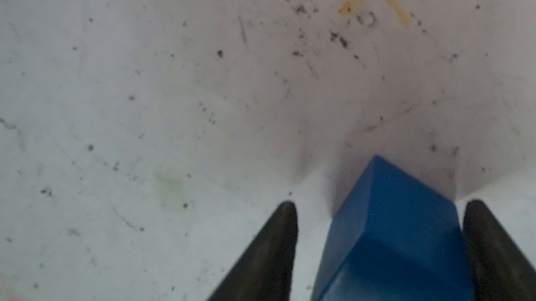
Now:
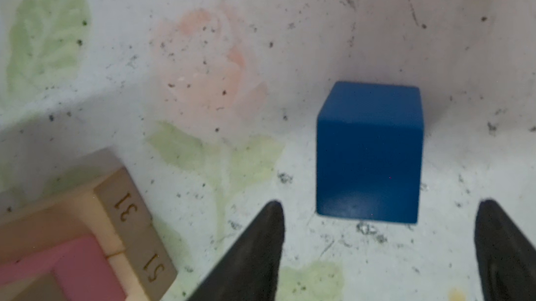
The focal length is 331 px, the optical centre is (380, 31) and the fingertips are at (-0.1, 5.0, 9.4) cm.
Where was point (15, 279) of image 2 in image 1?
out of view
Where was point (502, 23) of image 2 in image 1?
[202, 204]
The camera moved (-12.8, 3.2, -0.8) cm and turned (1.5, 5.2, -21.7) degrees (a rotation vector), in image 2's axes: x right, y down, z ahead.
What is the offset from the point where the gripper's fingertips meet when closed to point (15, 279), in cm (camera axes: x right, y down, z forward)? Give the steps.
Match in image 1: out of view, so can't triangulate
Estimated depth ≈ 10.8 cm
Right of the camera ≈ -12.0 cm
Down from the camera ≈ 7.6 cm
From the fingertips = (right, down, depth) - fingertips = (-12.0, 7.6, 10.8) - (-0.1, 5.0, 9.4) = (-11.9, 2.6, 1.4) cm
Is that point where the fingertips would close? no
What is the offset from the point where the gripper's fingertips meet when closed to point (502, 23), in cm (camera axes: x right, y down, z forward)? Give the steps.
Match in image 1: (202, 204)
Lens distortion: small
Without the rotation = (202, 204) rotated by (-1.5, -5.2, 21.7) degrees = (101, 136)
Shift in x = 101 - 502 = -401 px
Pixels from centre = 101 - 380 = -279 px
Depth = (focal length * move right - pixels from centre * move ahead) / shift = (331 * (-12.8) - (-279) * (-0.8)) / (-401) = (-4236.8 - 223.2) / (-401) = -4460 / (-401) = 11.1 cm
Right of the camera = (x - centre x) * depth / focal length = (502 - 380) * 11.1 / 331 = 4.1 cm
Down from the camera = (y - centre y) * depth / focal length = (23 - 31) * 11.1 / 331 = -0.3 cm
From the fingertips = (right, down, depth) - fingertips = (4.1, -0.3, 11.1) - (-0.1, 5.0, 9.4) = (4.2, -5.3, 1.7) cm
Is that point where the fingertips would close? no
